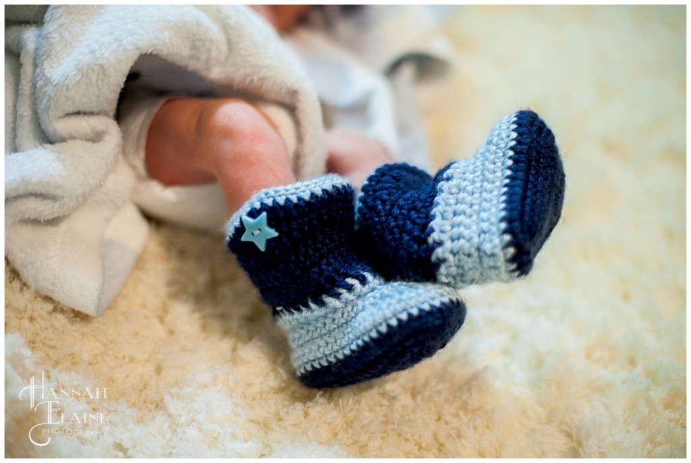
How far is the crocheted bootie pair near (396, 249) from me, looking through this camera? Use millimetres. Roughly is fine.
405 millimeters
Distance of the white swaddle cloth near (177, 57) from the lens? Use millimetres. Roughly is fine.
457 millimeters
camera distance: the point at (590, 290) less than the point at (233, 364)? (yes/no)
no
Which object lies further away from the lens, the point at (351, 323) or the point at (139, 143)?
the point at (139, 143)
